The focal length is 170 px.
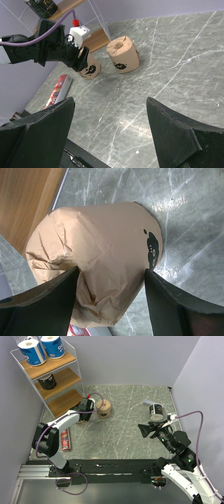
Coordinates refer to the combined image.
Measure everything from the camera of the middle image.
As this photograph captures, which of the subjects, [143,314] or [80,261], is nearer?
[80,261]

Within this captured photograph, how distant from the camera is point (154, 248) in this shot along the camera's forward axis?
173mm

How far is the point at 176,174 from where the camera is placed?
0.612ft

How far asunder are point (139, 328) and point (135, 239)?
176mm

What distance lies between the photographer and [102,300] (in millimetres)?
119

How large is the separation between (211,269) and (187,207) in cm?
8.0

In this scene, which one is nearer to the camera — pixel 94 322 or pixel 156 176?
pixel 94 322

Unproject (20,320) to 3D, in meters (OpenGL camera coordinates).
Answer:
(-0.034, -0.026, -0.062)

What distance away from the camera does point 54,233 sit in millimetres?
128

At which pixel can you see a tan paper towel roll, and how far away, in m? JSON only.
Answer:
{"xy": [105, 247], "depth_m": 0.121}

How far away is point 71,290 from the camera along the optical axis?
0.410 feet

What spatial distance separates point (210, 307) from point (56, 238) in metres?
0.108

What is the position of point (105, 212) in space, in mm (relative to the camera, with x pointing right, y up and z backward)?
(-6, 34, -143)

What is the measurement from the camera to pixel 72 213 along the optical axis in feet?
0.403

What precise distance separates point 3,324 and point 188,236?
7.67 inches

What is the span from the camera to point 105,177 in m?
0.226

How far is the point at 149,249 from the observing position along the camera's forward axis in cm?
15.9

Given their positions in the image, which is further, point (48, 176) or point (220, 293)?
point (48, 176)
